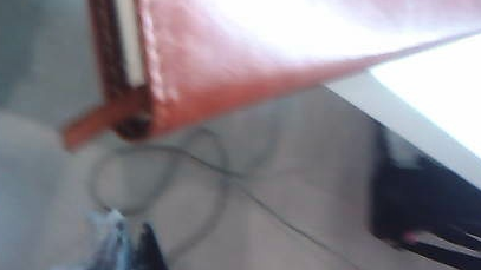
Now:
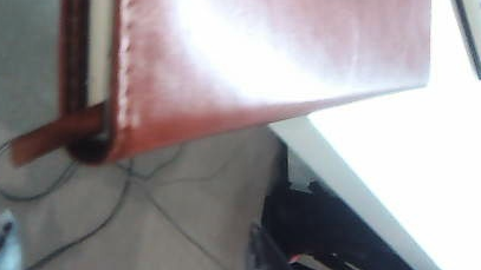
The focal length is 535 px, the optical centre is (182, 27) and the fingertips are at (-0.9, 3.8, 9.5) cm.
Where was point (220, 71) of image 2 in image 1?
[256, 36]
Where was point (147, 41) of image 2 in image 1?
[172, 18]
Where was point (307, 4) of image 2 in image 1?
out of view
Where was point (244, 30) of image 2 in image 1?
out of view
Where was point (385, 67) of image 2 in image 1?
[449, 12]
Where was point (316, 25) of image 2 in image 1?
out of view
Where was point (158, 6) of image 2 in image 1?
out of view
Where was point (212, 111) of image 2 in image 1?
[254, 77]
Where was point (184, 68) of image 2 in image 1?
[216, 39]
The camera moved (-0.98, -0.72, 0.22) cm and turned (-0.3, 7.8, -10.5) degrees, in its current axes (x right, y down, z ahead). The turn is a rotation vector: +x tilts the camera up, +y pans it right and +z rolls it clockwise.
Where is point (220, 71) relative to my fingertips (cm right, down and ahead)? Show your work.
Match in image 1: (256, 36)
Lens distortion: small
Corrected for the turn = (256, 36) rotated by (0.3, -7.8, 10.5) degrees = (181, 40)
Shift in x = 181 - 220 = -39 px
Pixels from centre = 181 - 182 = -1 px
Depth = (focal length * move right - pixels from centre * move ahead) / shift = (535 * (-0.98) - (-1) * 0.22) / (-39) = (-524.3 - (-0.22)) / (-39) = -524.08 / (-39) = 13.4 cm
Right of the camera = (x - centre x) * depth / focal length = (220 - 182) * 13.4 / 535 = 1.0 cm
Down from the camera = (y - centre y) * depth / focal length = (71 - 27) * 13.4 / 535 = 1.1 cm
Offset = (right, down, depth) - fingertips = (1.0, 1.1, 13.4) - (-0.9, 3.8, 9.5) = (1.9, -2.7, 3.9) cm
Would closing now pinch that exact spot? no
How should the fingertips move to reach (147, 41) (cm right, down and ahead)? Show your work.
Match in image 1: (172, 18)
Lens distortion: small
Corrected for the turn = (172, 18) rotated by (0.3, -7.8, 10.5) degrees = (101, 7)
Shift in x = 101 - 147 = -46 px
Pixels from centre = 101 - 182 = -81 px
Depth = (focal length * move right - pixels from centre * move ahead) / shift = (535 * (-0.98) - (-81) * 0.22) / (-46) = (-524.3 - (-17.82)) / (-46) = -506.48 / (-46) = 11.0 cm
Right of the camera = (x - centre x) * depth / focal length = (147 - 182) * 11.0 / 535 = -0.7 cm
Down from the camera = (y - centre y) * depth / focal length = (41 - 27) * 11.0 / 535 = 0.3 cm
Offset = (right, down, depth) - fingertips = (-0.7, 0.3, 11.0) - (-0.9, 3.8, 9.5) = (0.2, -3.5, 1.5) cm
Would closing now pinch that exact spot? no
